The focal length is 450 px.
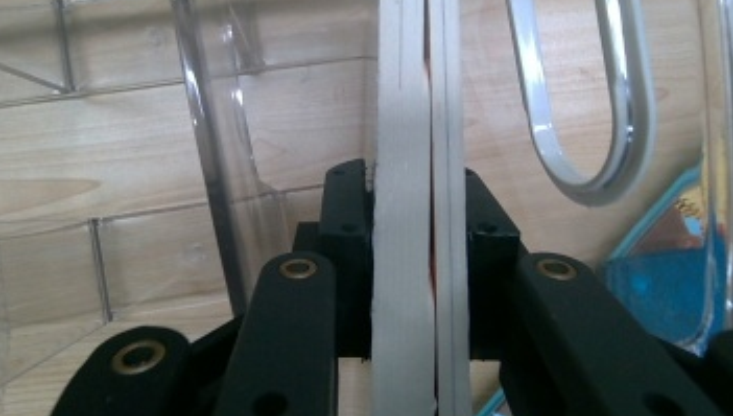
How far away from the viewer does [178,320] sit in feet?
0.674

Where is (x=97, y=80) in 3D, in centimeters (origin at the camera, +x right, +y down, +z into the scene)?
(-12.0, -5.7, 19.6)

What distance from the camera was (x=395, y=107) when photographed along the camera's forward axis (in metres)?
0.080

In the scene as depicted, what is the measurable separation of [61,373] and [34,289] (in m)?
0.040

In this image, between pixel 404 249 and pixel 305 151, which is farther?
pixel 305 151

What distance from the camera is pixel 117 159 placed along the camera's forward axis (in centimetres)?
19.9

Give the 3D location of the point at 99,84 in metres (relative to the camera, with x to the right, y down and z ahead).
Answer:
(-0.119, -0.055, 0.196)

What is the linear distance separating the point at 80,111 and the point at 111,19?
0.142 feet

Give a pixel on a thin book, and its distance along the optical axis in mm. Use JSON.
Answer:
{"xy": [402, 97], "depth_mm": 81}

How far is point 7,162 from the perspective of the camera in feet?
0.636

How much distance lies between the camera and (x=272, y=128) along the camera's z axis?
0.674 ft

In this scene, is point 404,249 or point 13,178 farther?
point 13,178

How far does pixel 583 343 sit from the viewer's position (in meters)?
0.060

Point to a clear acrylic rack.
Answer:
(67, 130)

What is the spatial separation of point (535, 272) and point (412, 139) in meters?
0.031

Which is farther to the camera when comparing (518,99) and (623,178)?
(518,99)

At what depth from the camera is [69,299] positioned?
0.200m

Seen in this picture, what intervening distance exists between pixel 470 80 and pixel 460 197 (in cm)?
15.0

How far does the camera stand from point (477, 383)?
0.721 ft
